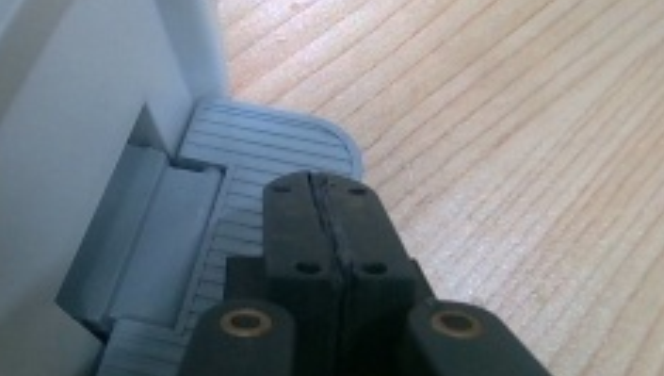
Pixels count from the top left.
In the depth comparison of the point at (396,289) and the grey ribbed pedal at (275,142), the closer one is the point at (396,289).
